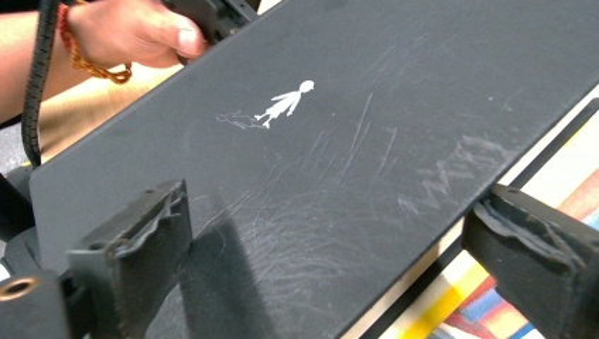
Relative to the camera, is the spot at pixel x=476, y=105 nearer than the spot at pixel x=98, y=259? Answer: No
Do you think the spot at pixel x=427, y=28 or the spot at pixel x=441, y=158 is closer to the camera? Answer: spot at pixel x=441, y=158
does the camera sit more than 4 in from the spot at pixel x=185, y=96 Answer: Yes
i need the depth for the spot at pixel x=465, y=92
(in inches) A rough figure will do. Answer: 4
